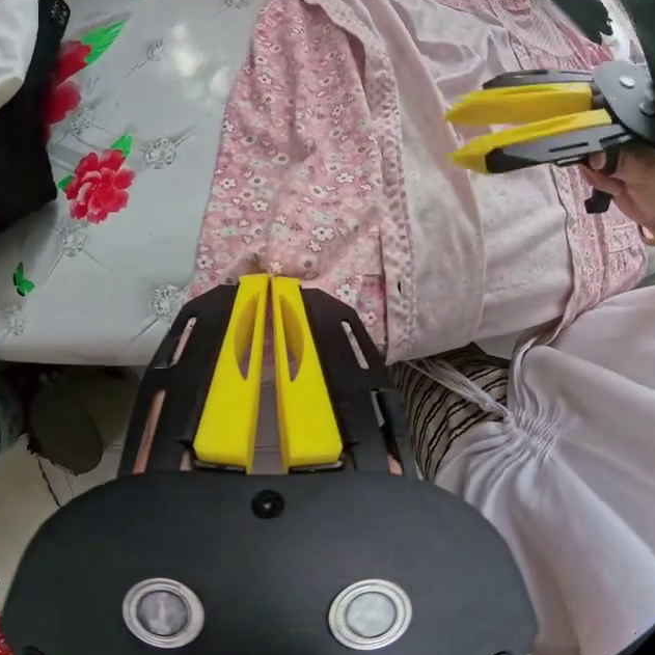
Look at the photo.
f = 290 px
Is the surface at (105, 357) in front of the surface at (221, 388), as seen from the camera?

nope

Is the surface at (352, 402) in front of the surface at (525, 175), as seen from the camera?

yep

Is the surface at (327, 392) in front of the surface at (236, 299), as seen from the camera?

yep

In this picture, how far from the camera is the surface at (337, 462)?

0.069 meters

